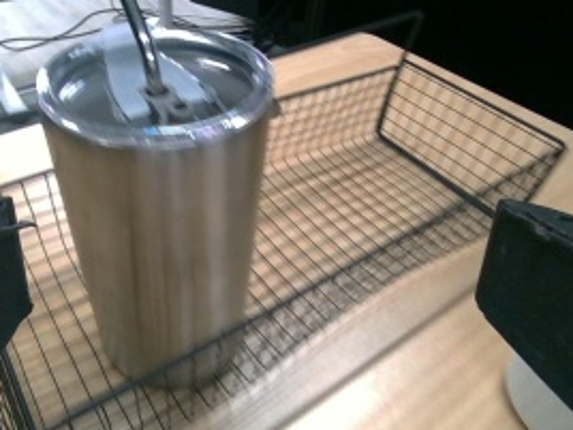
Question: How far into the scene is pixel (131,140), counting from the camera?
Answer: 0.136 meters from the camera.

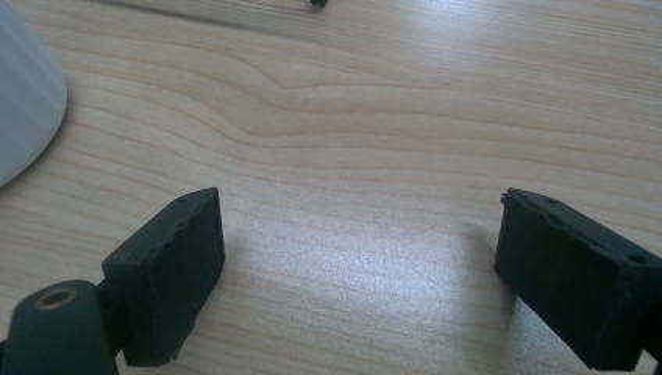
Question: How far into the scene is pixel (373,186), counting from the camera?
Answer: 0.114 meters from the camera.

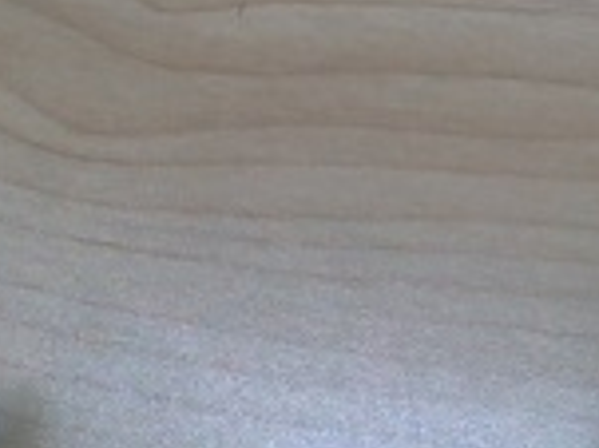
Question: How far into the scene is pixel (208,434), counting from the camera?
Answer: 0.101 meters from the camera.

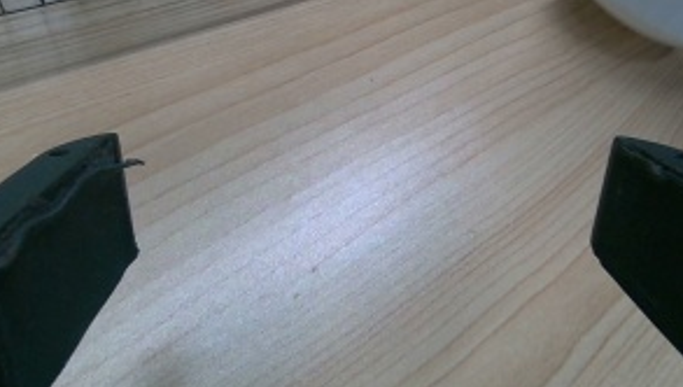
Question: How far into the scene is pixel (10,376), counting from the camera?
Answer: 0.064 meters from the camera.

